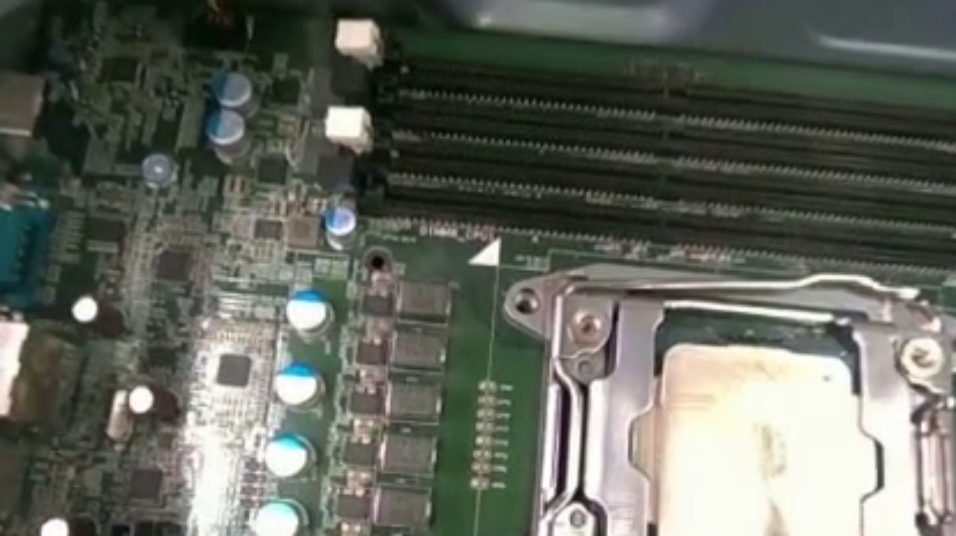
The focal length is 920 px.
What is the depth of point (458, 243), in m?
0.197
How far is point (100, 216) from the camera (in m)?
0.196
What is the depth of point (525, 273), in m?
0.195
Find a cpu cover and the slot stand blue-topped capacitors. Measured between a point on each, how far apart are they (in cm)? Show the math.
Cpu cover: at (594, 437), depth: about 18.1 cm
Slot stand blue-topped capacitors: at (294, 449), depth: about 17.6 cm
Difference across the image: about 5.8 cm
Depth difference = 18.1 - 17.6 = 0.5 cm
Straight-line distance = sqrt(difference across the image^2 + depth difference^2) = sqrt(5.8^2 + 0.5^2) = 5.8 cm
